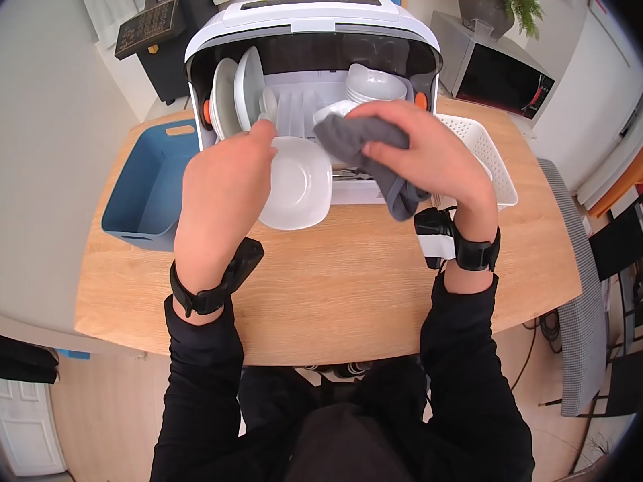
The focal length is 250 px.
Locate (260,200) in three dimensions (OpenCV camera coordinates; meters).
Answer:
(-0.050, -0.034, 0.197)

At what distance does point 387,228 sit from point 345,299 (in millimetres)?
138

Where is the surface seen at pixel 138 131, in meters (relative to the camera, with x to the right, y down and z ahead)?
(-0.548, -0.332, 0.539)

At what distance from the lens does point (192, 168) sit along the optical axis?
0.573ft

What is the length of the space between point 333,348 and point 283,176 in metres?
0.24

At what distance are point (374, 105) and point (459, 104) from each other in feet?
1.76

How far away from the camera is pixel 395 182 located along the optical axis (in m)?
0.23

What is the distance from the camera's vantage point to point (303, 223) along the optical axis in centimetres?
27.9

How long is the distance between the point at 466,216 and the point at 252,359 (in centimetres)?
32.6

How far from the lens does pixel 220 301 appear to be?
20.6cm

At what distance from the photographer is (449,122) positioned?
0.40 meters

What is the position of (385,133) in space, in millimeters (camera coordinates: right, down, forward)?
(62, -100, 212)

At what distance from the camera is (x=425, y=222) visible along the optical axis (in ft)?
0.75

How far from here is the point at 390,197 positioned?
9.30 inches

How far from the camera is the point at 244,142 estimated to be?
17.7 centimetres

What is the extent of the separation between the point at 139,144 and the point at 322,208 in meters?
0.41

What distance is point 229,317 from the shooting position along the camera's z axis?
0.857 feet

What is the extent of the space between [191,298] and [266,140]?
0.15 meters
